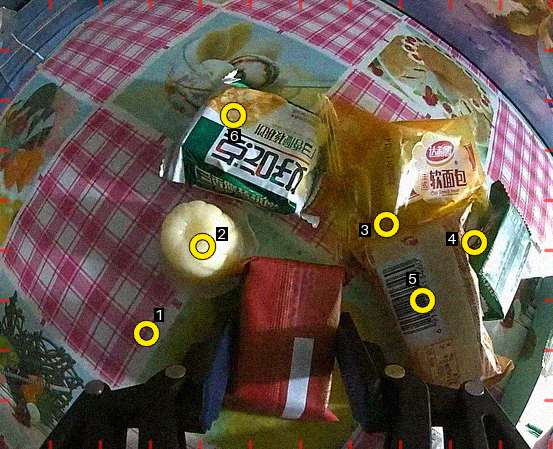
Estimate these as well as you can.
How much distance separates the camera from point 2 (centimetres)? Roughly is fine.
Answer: 10 centimetres
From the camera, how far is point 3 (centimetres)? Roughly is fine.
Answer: 12 centimetres
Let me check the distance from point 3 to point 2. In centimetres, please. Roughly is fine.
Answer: 8 centimetres
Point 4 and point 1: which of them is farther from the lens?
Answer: Point 4
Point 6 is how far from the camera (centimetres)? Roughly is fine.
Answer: 12 centimetres
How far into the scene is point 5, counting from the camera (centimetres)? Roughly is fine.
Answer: 11 centimetres
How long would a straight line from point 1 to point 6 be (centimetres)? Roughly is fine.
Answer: 11 centimetres
